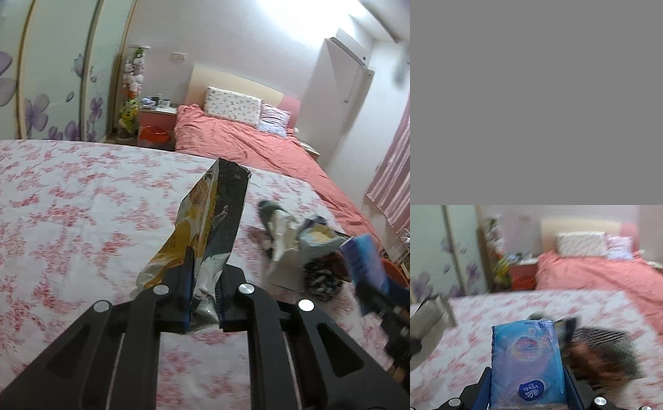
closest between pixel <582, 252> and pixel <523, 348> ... pixel <523, 348>
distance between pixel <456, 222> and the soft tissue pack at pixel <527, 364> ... 7 ft
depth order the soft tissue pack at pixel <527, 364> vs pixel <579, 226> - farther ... pixel <579, 226>
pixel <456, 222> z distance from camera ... 5 ft
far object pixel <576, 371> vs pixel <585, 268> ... pixel <585, 268>
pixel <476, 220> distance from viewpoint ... 7 ft
